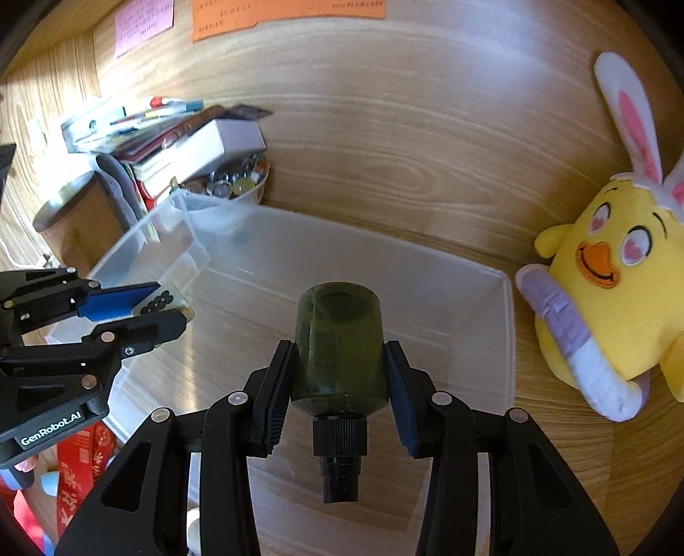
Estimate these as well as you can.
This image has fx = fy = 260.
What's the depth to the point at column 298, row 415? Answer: roughly 15.4 centimetres
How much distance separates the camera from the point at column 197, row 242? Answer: roughly 22.1 centimetres
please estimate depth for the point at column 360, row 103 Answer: roughly 19.3 centimetres
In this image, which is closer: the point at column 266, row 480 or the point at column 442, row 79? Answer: the point at column 266, row 480
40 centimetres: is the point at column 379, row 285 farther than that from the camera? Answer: no
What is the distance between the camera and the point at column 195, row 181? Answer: roughly 21.7 centimetres
